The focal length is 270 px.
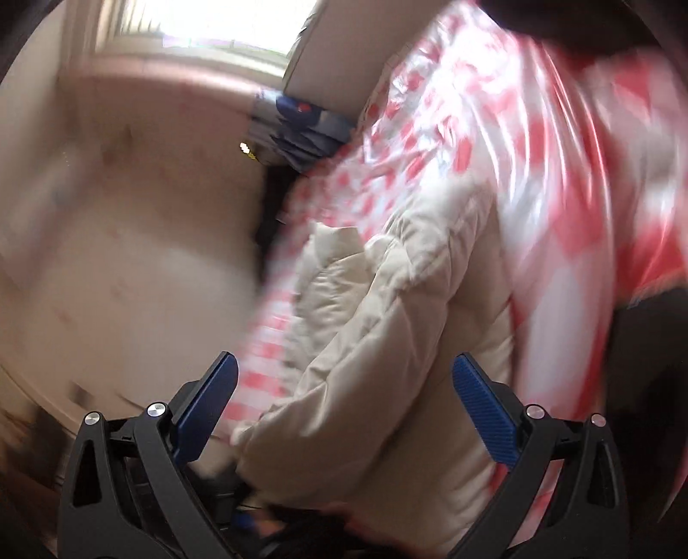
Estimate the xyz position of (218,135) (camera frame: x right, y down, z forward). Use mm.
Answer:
(-659, -776, 1164)

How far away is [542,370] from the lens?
17.6 centimetres

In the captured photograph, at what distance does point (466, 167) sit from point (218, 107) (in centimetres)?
107.6

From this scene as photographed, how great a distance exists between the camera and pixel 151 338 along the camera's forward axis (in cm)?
97.8

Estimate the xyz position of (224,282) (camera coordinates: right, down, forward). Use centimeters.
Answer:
(-57.7, 1.6, 122.6)

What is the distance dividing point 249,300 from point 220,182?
80.8 centimetres

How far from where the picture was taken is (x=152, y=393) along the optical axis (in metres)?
0.877

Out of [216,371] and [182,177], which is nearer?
[216,371]

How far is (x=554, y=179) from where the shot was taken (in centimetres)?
19.8

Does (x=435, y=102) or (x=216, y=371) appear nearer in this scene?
(x=216, y=371)

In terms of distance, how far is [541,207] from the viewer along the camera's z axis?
214 mm

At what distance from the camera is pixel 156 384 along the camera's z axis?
2.966ft

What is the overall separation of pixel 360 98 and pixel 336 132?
182 mm

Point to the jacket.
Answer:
(387, 344)

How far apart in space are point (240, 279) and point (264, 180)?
1.779 ft

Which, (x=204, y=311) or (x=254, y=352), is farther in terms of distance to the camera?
(x=204, y=311)

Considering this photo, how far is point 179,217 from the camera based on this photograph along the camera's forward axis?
4.173 feet

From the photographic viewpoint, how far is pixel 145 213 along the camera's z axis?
119.0cm
